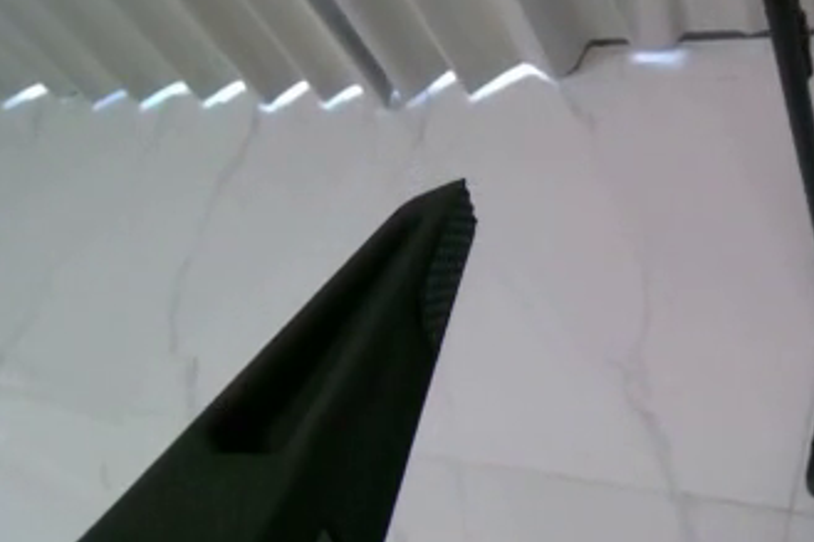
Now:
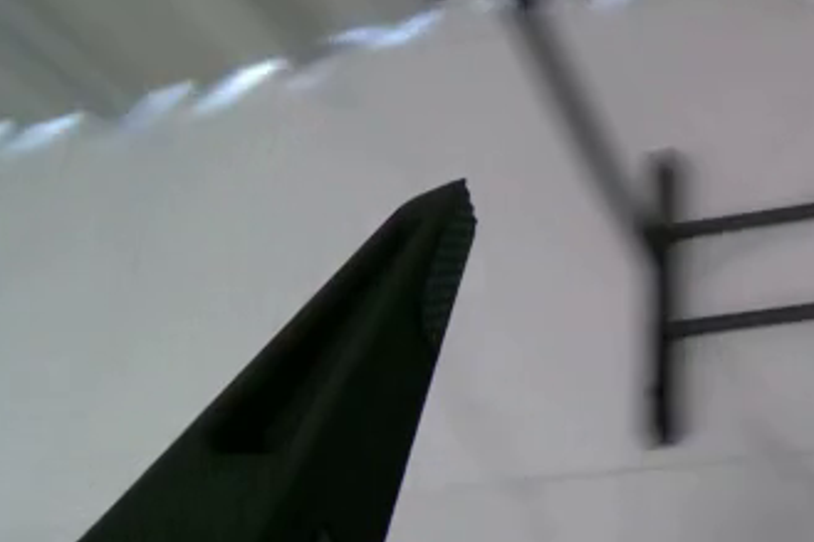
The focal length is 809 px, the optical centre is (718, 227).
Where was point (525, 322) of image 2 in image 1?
[714, 350]
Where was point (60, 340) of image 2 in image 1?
[324, 272]
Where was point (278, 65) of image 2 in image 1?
[538, 73]
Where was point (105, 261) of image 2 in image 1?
[370, 213]
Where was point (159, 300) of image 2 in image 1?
hidden
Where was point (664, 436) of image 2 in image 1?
out of view
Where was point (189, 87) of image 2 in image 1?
[462, 79]
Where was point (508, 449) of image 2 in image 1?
[678, 462]
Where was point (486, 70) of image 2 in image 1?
[717, 111]
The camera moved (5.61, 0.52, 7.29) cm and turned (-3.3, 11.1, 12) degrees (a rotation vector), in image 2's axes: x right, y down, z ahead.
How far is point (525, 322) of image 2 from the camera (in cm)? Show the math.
In image 1: (714, 350)
Lens distortion: small
With the camera's turn undone = (714, 350) rotated by (3.3, -11.1, -12) degrees = (578, 319)
Disparity in x = 578 - 525 = 53 px
Pixels from centre = 578 - 718 = -140 px
Depth = (focal length × move right - pixels from centre × move ahead) / disparity = (809 × 5.61 - (-140) × 7.29) / 53 = (4538.49 - (-1020.6)) / 53 = 5559.09 / 53 = 104.9 cm
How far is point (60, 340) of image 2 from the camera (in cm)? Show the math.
In image 1: (324, 272)
Lens distortion: too large to triangulate
Depth by eye ≈ 118.9 cm
